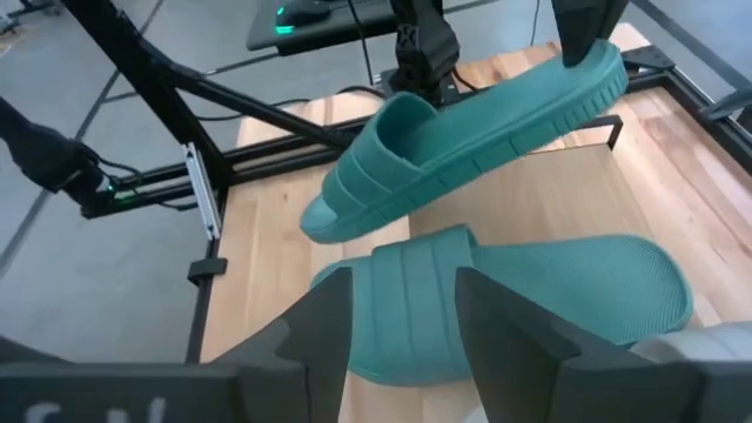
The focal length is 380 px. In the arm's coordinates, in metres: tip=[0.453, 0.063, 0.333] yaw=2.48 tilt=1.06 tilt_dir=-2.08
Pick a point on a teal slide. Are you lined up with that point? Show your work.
Teal slide: at (604, 280)
Going straight down, the gripper lands: below the picture
Gap right in the picture ≈ 0.110 m
Gap up in the picture ≈ 0.077 m
Picture right, in the arm's axes = (cos(yaw), sin(yaw)) = (cos(2.48), sin(2.48)) = (-0.789, 0.614)
Picture up, in the arm's axes = (-sin(yaw), cos(yaw)) = (-0.614, -0.789)
Move = gap right * picture right + gap up * picture up = 0.110 * (-0.789, 0.614) + 0.077 * (-0.614, -0.789) = (-0.134, 0.007) m
New position = tip + move = (0.453, 0.063) + (-0.134, 0.007) = (0.319, 0.070) m
Distance to move = sqrt((-0.134)^2 + 0.007^2) = 0.134 m
Lined up (within 0.02 m)? 0.134 >= 0.02, so no
